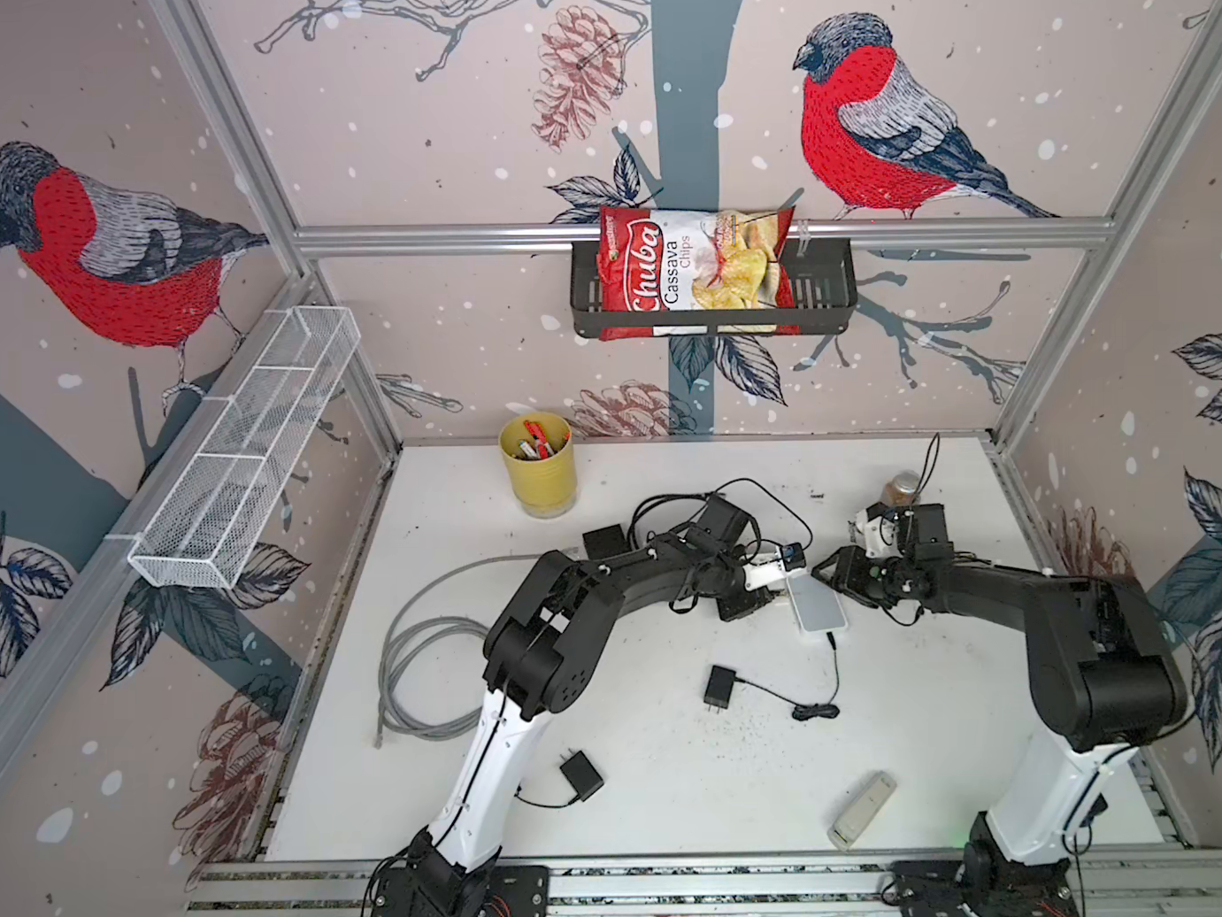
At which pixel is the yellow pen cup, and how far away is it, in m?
(537, 448), 1.059 m
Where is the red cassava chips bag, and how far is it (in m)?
(648, 258), 0.888 m
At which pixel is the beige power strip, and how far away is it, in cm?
(873, 795), 79.0 cm
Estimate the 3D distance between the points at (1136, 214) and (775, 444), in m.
0.642
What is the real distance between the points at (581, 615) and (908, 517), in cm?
46.8
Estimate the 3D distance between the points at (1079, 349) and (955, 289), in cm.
22.8
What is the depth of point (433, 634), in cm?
96.8
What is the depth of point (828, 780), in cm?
84.0
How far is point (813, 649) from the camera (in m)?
0.956
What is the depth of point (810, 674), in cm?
93.6
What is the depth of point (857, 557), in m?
0.908
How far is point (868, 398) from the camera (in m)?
1.220
